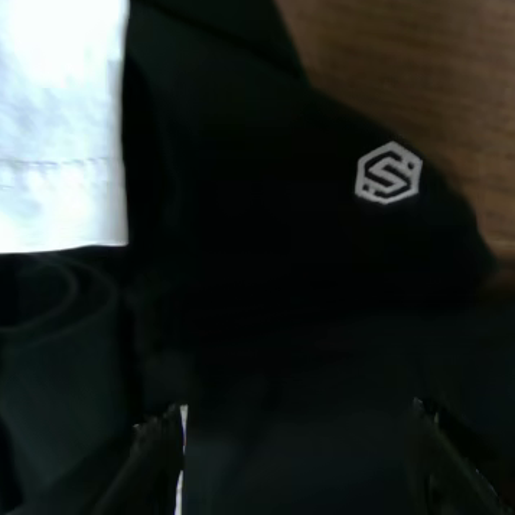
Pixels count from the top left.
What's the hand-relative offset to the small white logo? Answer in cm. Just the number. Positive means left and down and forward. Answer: -2.7, -3.6, 6.0
